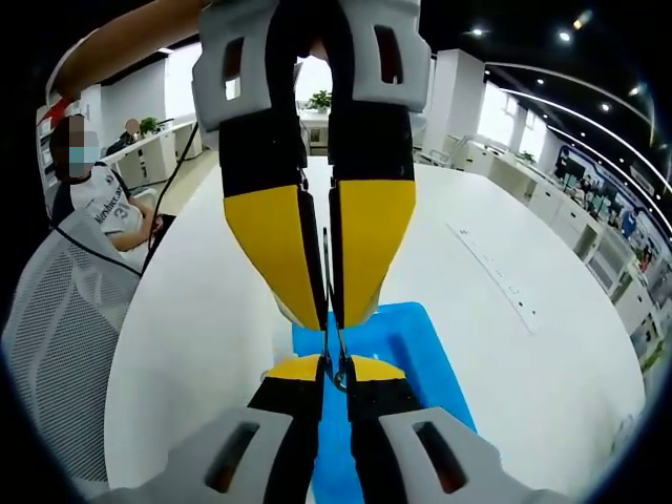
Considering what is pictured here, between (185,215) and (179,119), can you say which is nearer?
(185,215)

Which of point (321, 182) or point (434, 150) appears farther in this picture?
point (434, 150)

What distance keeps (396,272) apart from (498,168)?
9.867 feet

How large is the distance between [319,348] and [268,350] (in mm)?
54

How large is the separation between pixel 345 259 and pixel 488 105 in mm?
5309

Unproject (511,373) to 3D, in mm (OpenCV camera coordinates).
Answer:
(216, 144, 183)

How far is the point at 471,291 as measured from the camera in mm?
289

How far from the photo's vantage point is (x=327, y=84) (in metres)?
2.789

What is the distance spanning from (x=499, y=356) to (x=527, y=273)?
0.244m

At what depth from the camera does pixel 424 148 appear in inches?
144.10

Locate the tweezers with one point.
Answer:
[327,284]

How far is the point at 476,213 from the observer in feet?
1.652

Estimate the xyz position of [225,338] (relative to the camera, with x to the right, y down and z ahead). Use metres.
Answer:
(-0.121, 0.088, 0.205)

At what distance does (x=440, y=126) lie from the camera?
124.08 inches

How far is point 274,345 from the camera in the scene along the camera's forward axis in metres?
0.208

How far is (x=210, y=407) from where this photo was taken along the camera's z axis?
0.473 ft

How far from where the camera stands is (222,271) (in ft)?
0.912

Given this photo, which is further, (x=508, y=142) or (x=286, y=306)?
(x=508, y=142)
